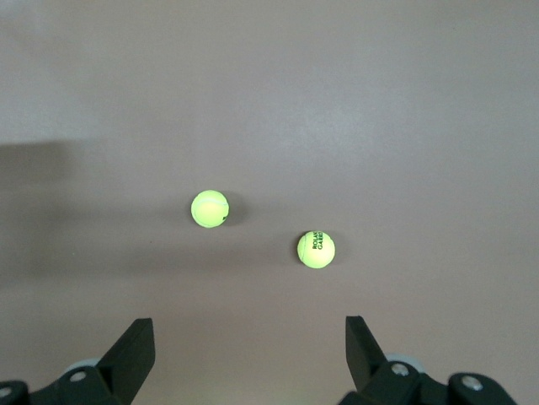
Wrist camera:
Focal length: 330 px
Is the target, the ball at pixel <315, 246>, left or right of where the fingers are? Reply in plain English. Answer: Right, as far as I can tell.
How far to go forward till I'm level with the ball at pixel <315, 246>? Use centimeters. Reply in plain English. Answer: Roughly 41.1 centimetres ahead of the tips.
